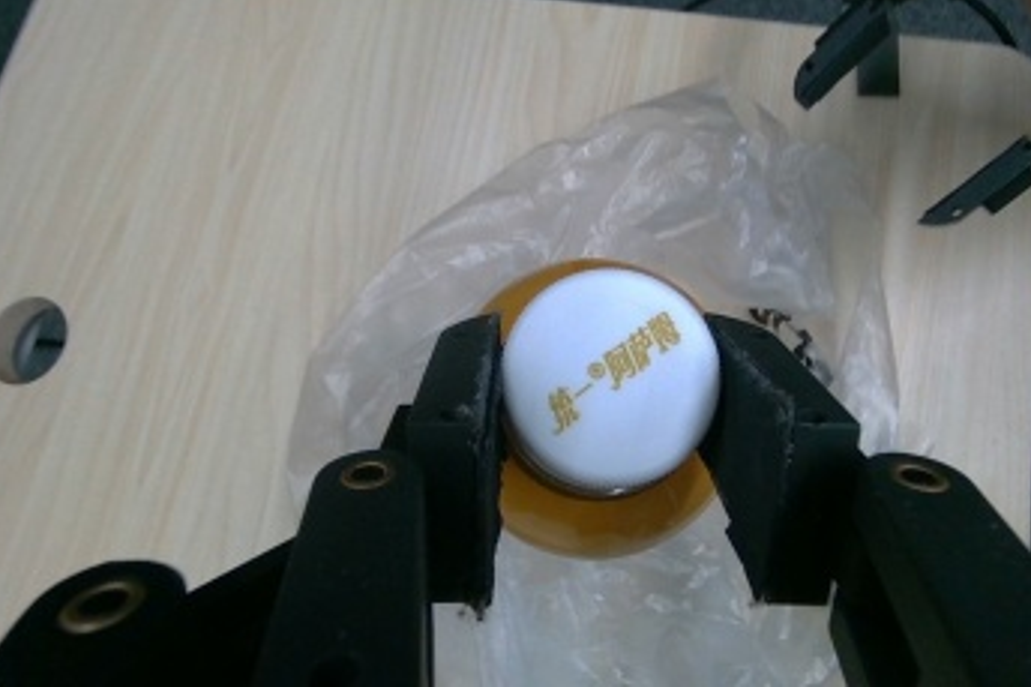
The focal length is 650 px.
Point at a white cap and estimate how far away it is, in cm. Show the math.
Location: (609, 355)
Endpoints: (611, 268), (611, 493)
Span in the image = 493 - 268 = 225 px
Physical span ~ 3.1 cm
Distance = focal length * physical span / span in the image = 650 * 3.1 / 225 = 9.0 cm
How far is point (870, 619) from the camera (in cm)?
6.8
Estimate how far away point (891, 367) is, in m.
0.27
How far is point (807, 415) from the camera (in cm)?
7.4
